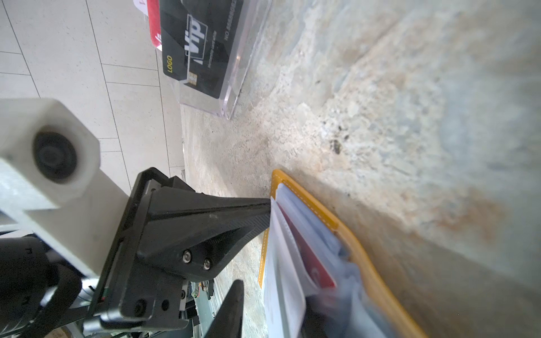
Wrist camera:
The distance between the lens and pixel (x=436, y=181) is 0.05 meters.
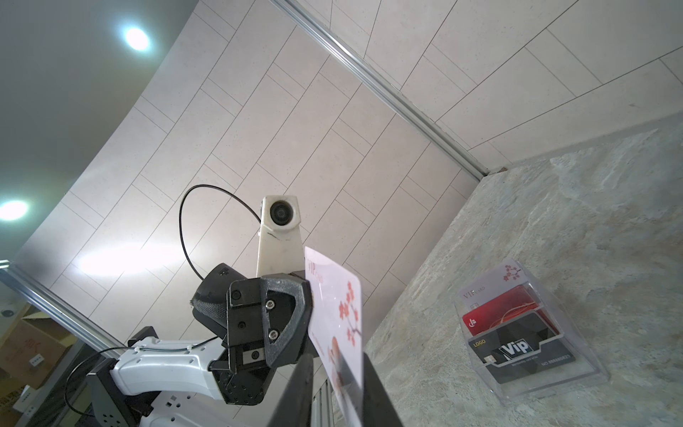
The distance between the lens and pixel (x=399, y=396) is 0.44 meters.
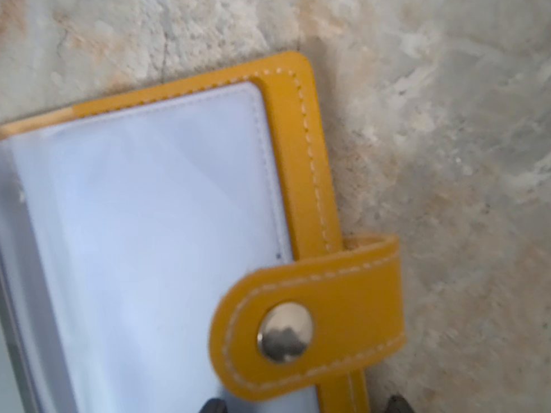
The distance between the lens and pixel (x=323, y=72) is 0.09 meters.
